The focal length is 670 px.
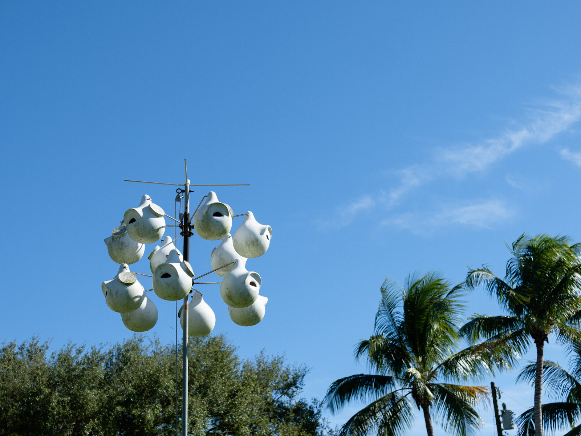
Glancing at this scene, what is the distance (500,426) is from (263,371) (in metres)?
9.37

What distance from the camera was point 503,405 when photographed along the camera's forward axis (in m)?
18.7

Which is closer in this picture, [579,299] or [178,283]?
[178,283]

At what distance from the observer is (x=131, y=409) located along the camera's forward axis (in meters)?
20.9

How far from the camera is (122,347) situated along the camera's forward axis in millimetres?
23245

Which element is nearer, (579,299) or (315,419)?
(579,299)

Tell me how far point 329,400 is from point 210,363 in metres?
4.57

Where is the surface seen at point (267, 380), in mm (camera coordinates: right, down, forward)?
(-834, 5986, 24549)

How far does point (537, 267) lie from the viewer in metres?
19.2

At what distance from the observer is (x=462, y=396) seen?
61.0ft

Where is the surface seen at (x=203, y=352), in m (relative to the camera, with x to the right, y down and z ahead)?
(-2.92, 4.54, 22.49)

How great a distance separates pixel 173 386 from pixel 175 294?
15.2m

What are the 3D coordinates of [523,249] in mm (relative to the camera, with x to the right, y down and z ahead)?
(6951, 937, 19773)

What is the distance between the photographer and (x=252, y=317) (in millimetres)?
7243

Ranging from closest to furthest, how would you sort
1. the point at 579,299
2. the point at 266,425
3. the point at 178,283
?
the point at 178,283, the point at 579,299, the point at 266,425

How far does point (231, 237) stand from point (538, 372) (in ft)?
45.6

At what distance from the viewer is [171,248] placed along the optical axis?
7.54m

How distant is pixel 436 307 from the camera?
18728 mm

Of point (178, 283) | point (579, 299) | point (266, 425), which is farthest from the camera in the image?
point (266, 425)

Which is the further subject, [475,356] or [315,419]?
[315,419]

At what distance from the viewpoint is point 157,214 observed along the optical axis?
7198 millimetres

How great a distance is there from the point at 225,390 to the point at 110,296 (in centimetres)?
1562

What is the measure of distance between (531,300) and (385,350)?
4408 millimetres
